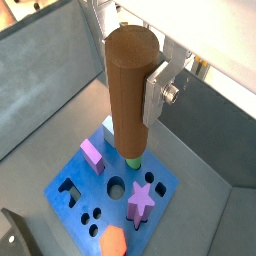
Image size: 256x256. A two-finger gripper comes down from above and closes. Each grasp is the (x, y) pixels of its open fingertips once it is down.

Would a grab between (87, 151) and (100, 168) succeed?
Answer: No

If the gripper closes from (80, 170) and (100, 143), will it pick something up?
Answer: Yes

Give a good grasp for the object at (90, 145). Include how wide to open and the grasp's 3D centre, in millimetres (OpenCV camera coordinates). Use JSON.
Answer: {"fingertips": [[86, 167], [99, 151]], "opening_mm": 43, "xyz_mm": [-76, 56, 371]}

